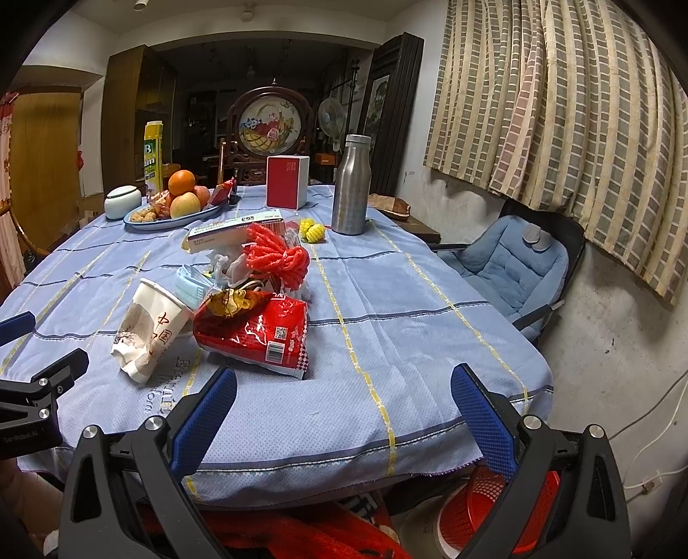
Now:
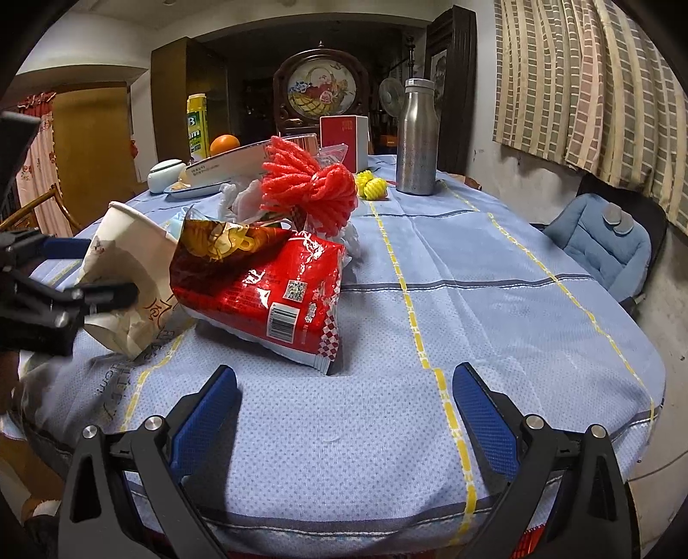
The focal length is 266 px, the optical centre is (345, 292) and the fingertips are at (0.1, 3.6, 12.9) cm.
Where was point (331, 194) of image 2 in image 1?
[296, 266]
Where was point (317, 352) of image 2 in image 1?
[296, 367]
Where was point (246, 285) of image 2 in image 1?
[249, 331]
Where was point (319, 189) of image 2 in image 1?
[289, 264]
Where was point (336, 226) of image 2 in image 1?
[297, 284]
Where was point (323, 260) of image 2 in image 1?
[295, 313]
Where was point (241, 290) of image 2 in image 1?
[245, 334]
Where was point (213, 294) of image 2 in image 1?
[226, 337]
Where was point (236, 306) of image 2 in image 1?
[245, 344]
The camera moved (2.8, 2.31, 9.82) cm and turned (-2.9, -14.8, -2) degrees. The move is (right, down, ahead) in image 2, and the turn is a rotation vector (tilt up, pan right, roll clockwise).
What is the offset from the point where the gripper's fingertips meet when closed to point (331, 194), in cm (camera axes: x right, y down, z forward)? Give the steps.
Match in image 1: (296, 266)
Lens distortion: too large to triangulate
Estimated depth ≈ 15.2 cm
Right of the camera ≈ -0.9 cm
Down from the camera ≈ -5.9 cm
From the fingertips = (right, down, depth) − fingertips = (-0.9, -5.9, 15.2) − (0.1, 3.6, 12.9) = (-1.0, -9.5, 2.3) cm
Is that point where the fingertips would close? no
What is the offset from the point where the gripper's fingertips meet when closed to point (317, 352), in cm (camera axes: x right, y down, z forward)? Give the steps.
Match in image 1: (296, 367)
Lens distortion: small
Without the rotation = (296, 367) rotated by (2.9, 14.8, 2) degrees = (363, 351)
Disparity in x = 363 − 317 = 46 px
Pixels from centre = 363 − 345 = 18 px
Depth = (focal length × move right − pixels from centre × move ahead) / disparity = (266 × 2.8 − 18 × 9.82) / 46 = (744.8 − 176.76) / 46 = 568.04 / 46 = 12.3 cm
Right of the camera = (x − centre x) × depth / focal length = (317 − 345) × 12.3 / 266 = -1.3 cm
Down from the camera = (y − centre y) × depth / focal length = (352 − 292) × 12.3 / 266 = 2.8 cm
From the fingertips = (right, down, depth) − fingertips = (-1.3, 2.8, 12.3) − (0.1, 3.6, 12.9) = (-1.4, -0.8, -0.6) cm
Is that point where the fingertips would close? yes
